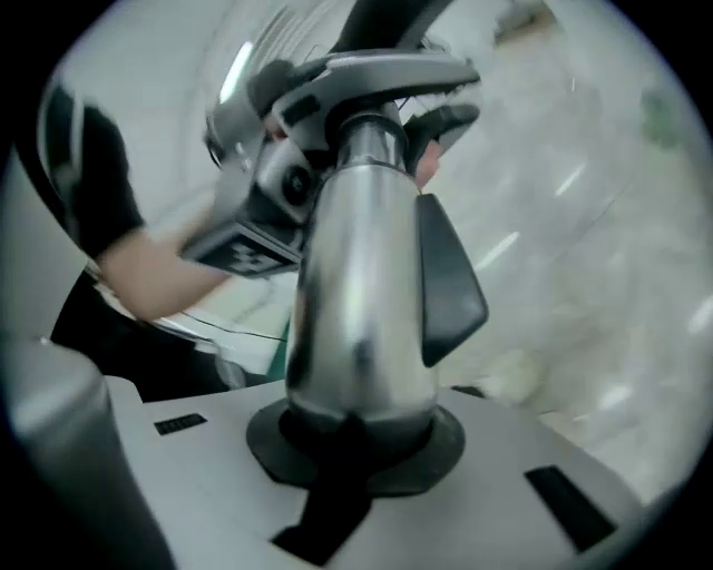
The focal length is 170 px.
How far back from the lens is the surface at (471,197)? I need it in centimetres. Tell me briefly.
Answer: The estimated depth of the surface at (471,197) from the camera is 62.9 centimetres.
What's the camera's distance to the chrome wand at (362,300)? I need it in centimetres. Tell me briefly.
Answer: In this image, the depth of the chrome wand at (362,300) is roughly 5.0 centimetres.
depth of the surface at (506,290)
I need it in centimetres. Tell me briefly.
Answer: The camera sees the surface at (506,290) at a depth of 39.5 centimetres.
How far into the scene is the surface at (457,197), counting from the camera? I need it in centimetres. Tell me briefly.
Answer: From the viewpoint of this photo, the surface at (457,197) is 72.6 centimetres away.
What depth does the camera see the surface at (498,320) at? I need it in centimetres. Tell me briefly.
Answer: The estimated depth of the surface at (498,320) from the camera is 39.0 centimetres.
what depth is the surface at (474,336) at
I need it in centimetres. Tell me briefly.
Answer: The camera is separated from the surface at (474,336) by 44.2 centimetres.
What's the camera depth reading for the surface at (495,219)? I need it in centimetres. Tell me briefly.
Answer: The range from the camera to the surface at (495,219) is 49.0 centimetres.
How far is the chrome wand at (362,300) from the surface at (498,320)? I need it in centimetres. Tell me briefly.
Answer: The straight-line distance between the chrome wand at (362,300) and the surface at (498,320) is 52.2 centimetres.
